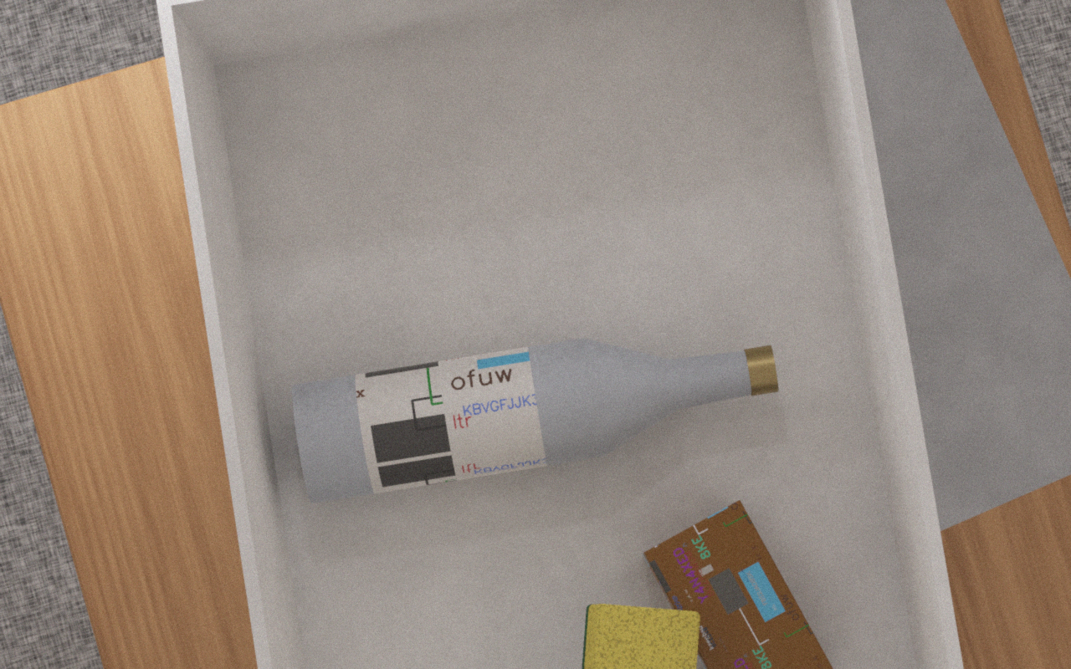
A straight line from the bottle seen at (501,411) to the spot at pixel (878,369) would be 0.23 m long.
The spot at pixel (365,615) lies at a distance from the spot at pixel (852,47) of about 0.49 m.
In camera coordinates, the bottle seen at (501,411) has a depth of 2.13 m.
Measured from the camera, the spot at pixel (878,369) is 2.11 m away.
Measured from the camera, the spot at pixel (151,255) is 2.22 m away.
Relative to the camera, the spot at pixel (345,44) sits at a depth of 2.23 m.
